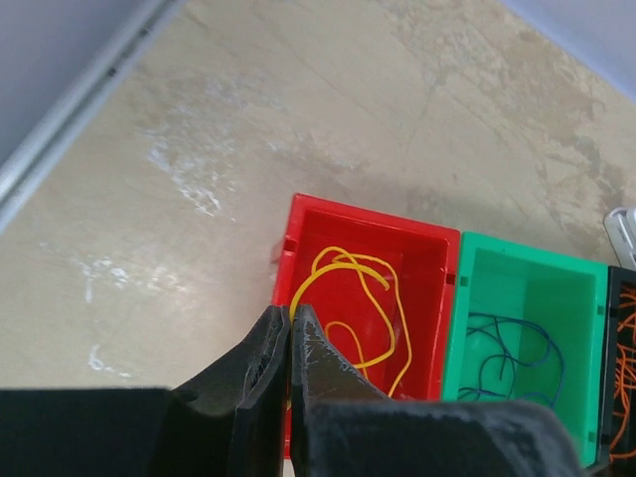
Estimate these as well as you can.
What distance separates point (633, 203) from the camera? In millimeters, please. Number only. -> 427
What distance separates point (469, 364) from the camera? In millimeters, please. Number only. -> 364
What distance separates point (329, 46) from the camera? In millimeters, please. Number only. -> 382
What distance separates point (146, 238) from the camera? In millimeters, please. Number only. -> 329
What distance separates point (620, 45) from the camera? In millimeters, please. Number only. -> 414
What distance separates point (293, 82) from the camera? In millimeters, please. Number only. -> 371
